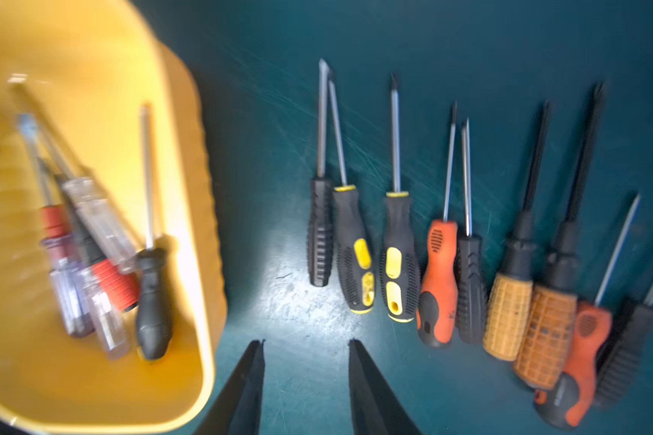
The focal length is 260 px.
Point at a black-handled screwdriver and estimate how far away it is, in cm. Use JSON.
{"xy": [154, 332], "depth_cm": 19.3}
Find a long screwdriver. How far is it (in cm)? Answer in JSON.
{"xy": [561, 411], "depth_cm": 17.1}
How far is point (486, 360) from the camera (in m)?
0.196
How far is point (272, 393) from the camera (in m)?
0.227
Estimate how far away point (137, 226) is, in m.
0.202
